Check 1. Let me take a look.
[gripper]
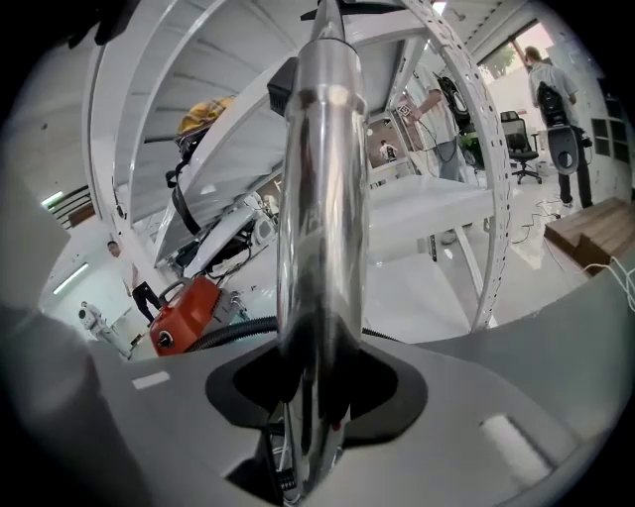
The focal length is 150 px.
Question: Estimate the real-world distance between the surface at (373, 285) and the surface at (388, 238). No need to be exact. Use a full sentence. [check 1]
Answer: Taking depth into account, the surface at (373, 285) and the surface at (388, 238) are 0.60 metres apart.

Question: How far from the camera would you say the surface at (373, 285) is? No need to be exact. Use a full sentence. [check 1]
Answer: The estimated depth of the surface at (373, 285) from the camera is 0.81 metres.

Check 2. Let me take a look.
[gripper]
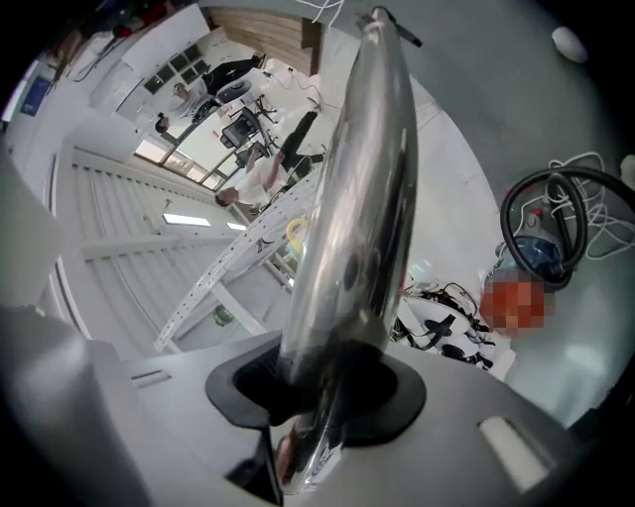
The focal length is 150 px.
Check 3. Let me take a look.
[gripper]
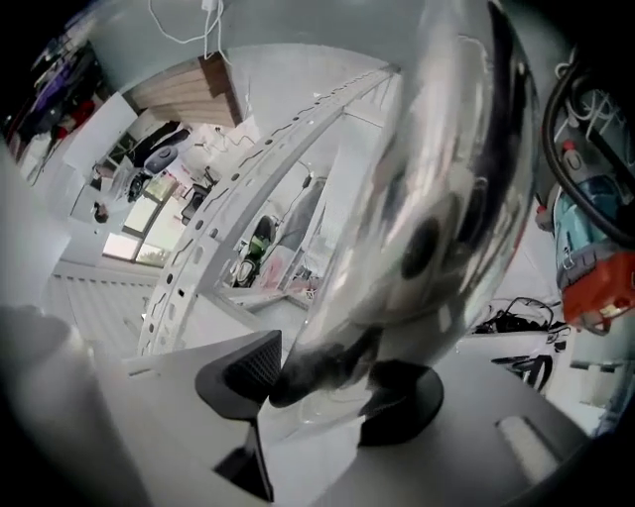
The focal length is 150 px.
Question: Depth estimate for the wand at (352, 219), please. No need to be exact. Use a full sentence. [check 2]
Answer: The wand at (352, 219) sits 0.06 metres from the camera.

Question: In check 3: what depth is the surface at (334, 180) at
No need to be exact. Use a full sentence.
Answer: The surface at (334, 180) is at a depth of 0.36 metres.

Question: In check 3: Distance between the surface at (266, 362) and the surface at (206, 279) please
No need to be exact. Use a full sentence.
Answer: The distance from the surface at (266, 362) to the surface at (206, 279) is 0.09 metres.

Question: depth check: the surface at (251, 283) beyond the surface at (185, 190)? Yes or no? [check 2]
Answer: No.

